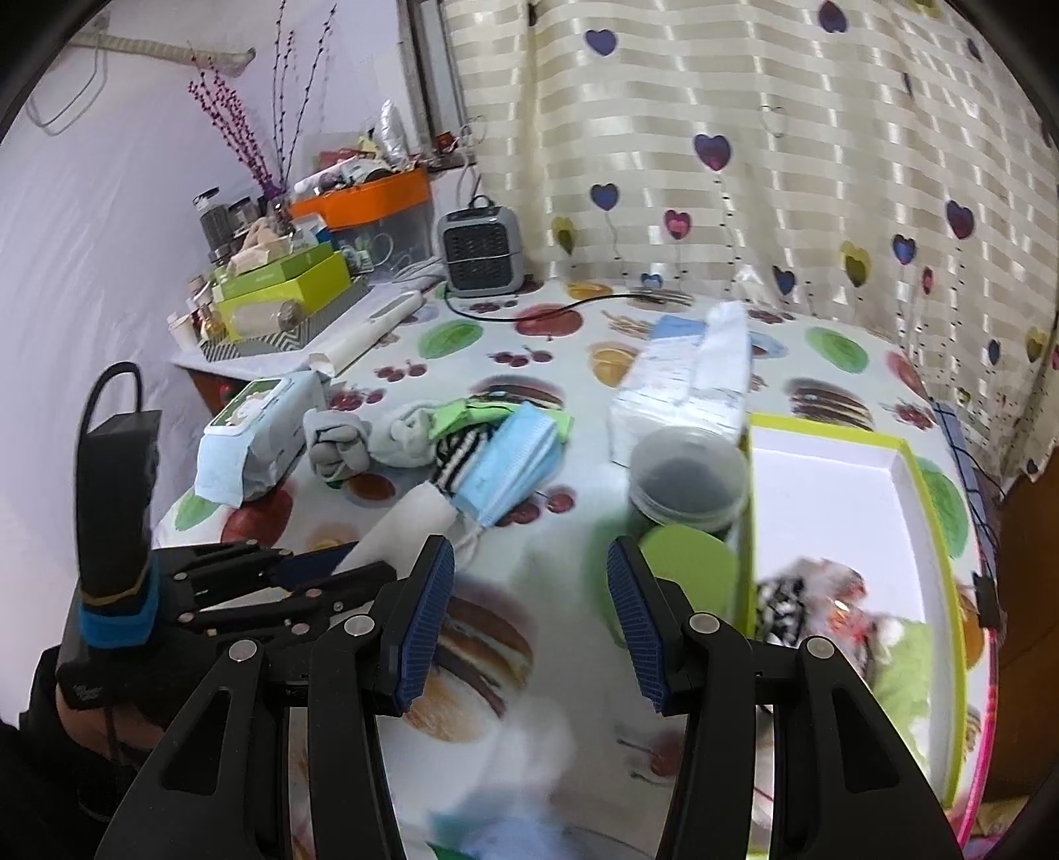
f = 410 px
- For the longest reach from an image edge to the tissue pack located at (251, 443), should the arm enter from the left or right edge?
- right
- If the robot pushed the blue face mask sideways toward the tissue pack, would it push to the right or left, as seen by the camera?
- left
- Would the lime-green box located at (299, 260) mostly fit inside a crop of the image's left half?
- yes
